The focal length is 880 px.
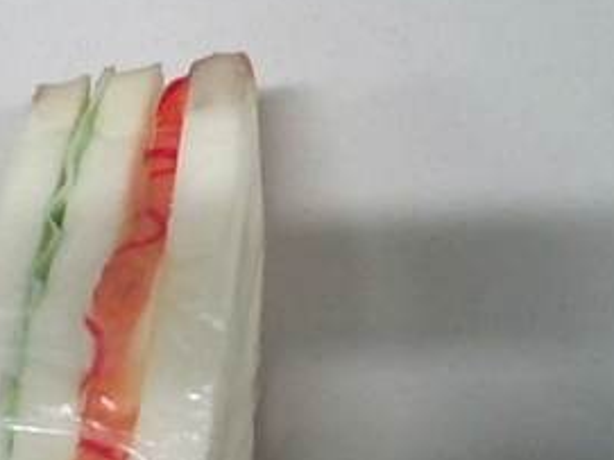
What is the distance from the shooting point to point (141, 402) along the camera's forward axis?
139 mm

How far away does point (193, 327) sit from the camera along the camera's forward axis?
0.486 ft

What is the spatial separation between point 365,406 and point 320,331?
22mm

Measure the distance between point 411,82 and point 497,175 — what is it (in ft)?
0.09

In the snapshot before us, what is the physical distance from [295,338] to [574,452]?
7.3 centimetres

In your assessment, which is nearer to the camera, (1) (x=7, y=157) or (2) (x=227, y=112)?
(2) (x=227, y=112)

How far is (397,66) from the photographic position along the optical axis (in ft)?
0.68

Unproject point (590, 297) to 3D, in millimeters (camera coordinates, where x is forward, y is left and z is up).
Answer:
(216, -64, -16)

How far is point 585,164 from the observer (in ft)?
0.69

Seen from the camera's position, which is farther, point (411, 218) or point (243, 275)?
point (411, 218)

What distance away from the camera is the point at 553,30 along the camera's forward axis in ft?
0.68

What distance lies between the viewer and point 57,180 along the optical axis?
0.17 meters

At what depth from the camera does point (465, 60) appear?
20.7 cm

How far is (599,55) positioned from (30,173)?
0.12m

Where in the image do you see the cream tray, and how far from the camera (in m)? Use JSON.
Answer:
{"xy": [594, 60], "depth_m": 0.208}

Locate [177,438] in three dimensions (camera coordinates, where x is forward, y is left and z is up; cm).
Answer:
(13.8, 2.1, -3.3)

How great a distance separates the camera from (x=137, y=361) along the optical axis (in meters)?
0.14

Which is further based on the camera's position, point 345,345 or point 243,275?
point 345,345

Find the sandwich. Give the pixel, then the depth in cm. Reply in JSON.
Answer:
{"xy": [130, 354], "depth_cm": 14.3}
